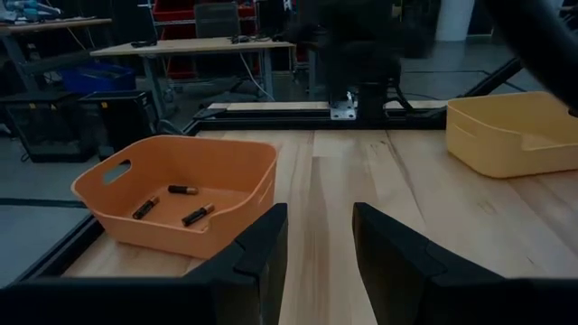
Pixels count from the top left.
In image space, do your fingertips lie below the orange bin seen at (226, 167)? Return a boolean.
True

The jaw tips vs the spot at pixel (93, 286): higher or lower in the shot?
Higher

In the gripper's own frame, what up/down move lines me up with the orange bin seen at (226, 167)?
8.0 centimetres down

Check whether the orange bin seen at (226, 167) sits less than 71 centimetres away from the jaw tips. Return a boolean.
True

